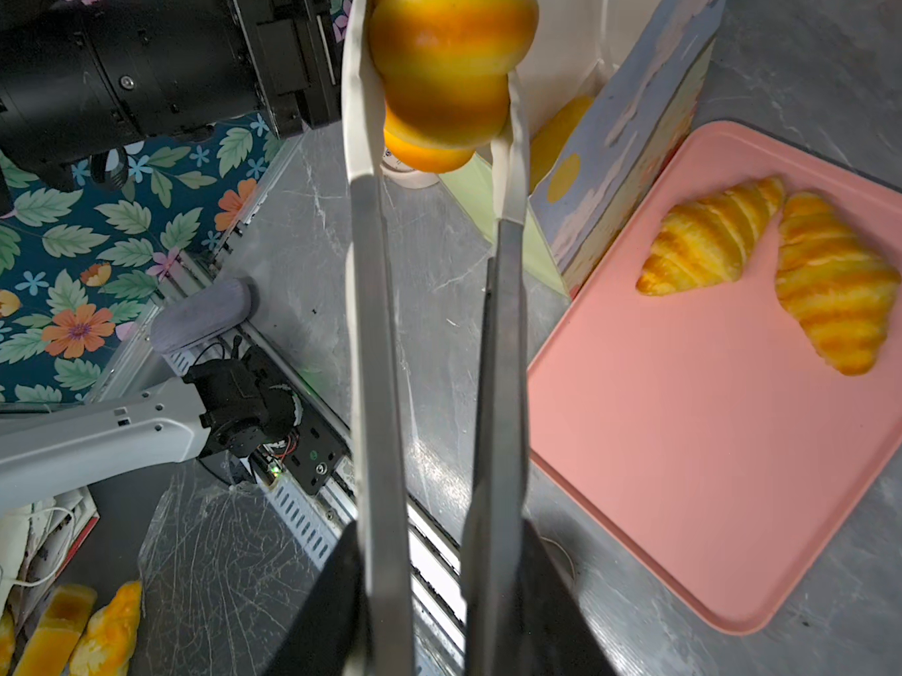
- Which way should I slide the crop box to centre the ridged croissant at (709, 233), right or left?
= right
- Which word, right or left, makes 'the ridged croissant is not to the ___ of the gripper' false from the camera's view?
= right
